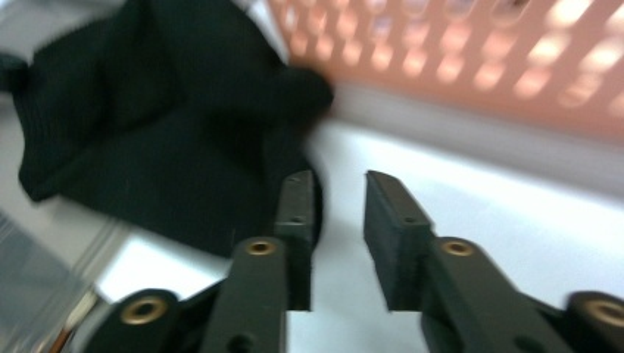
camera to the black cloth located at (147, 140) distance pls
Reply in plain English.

16.9 centimeters.

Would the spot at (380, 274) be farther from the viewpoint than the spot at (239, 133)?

No

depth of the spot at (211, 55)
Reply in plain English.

I'd estimate 15.4 centimeters.

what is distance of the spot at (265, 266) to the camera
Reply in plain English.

Somewhere near 6.5 centimeters.

